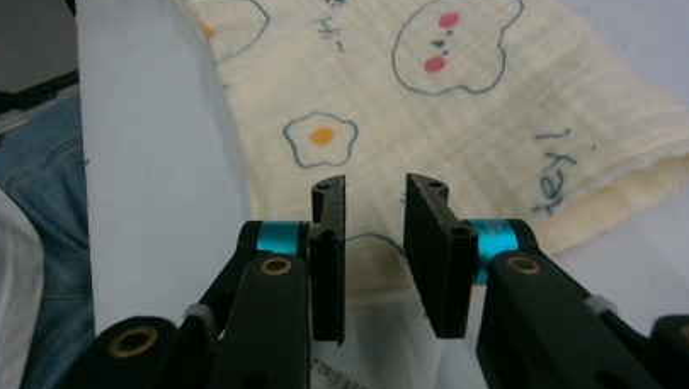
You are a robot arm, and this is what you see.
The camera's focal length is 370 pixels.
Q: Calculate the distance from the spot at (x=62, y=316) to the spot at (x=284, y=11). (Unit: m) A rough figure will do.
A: 0.24 meters
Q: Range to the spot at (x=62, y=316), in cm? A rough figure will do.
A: 24 centimeters
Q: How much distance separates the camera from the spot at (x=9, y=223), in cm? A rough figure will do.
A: 25 centimeters
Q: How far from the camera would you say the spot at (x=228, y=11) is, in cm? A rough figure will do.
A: 21 centimeters
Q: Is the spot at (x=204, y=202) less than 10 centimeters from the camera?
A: no
